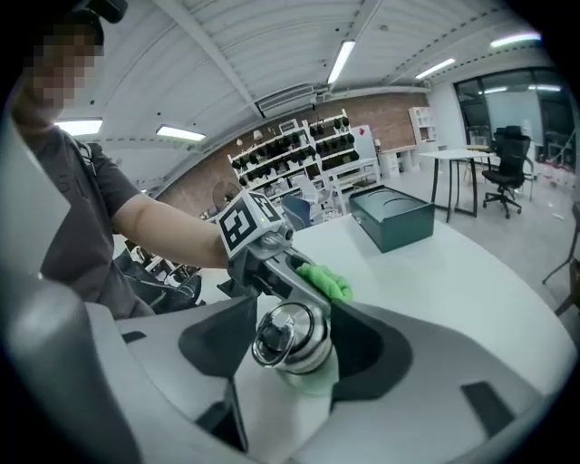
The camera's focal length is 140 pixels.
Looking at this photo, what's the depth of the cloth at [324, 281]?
6.1 in

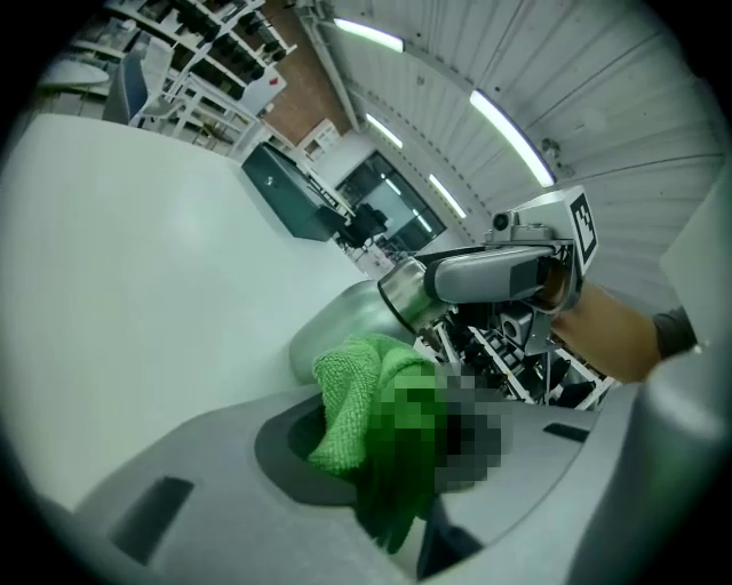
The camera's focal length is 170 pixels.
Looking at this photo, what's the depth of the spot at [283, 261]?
8.9 in

